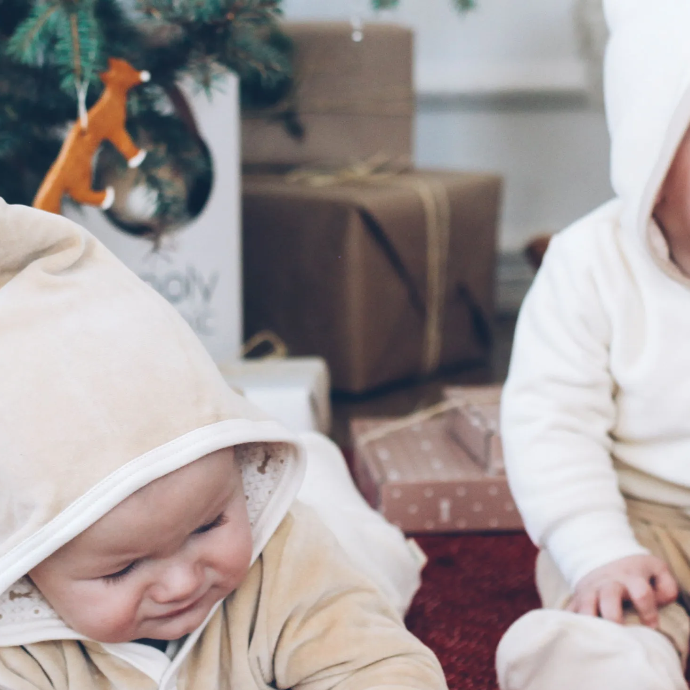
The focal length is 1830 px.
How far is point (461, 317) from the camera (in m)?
2.227
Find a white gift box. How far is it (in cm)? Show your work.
Pixel: (201, 240)
Edge pixels: (212, 356), (218, 82)
Apparent size = √((218 − 212)² + (356 − 82)²) = 274 px
True size ≈ 27.6 cm
Distance from the camera = focal length × true size / apparent size = 1830 × 27.6 / 274 = 184.3 cm
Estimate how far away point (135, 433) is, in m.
1.092
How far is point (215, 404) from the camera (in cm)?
112.4
